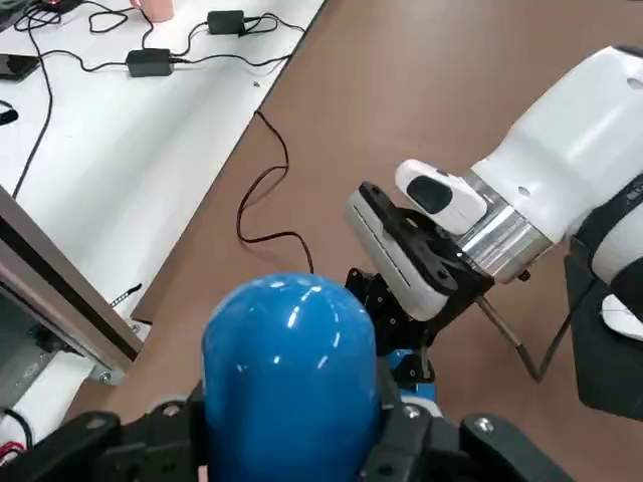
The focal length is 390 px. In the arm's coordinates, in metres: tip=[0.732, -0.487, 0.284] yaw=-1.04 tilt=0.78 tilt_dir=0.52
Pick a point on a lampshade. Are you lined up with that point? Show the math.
Lampshade: at (285, 371)
Going straight down, the gripper lands at: (302, 372)
Error right in the image ≈ -0.001 m
Error up in the image ≈ -0.019 m
Image right, in the arm's axes = (cos(yaw), sin(yaw)) = (cos(-1.04), sin(-1.04)) = (0.506, -0.862)
Image up, in the arm's axes = (-sin(yaw), cos(yaw)) = (0.862, 0.506)
Move = error right · image right + error up · image up = -0.001 · (0.506, -0.862) + (-0.019) · (0.862, 0.506) = (-0.017, -0.009) m
Target = tip + move = (0.732, -0.487) + (-0.017, -0.009) = (0.715, -0.496) m
Distance to move = √((-0.017)² + (-0.009)²) = 0.019 m
Lined up (within 0.02 m)? 0.019 < 0.02, so yes
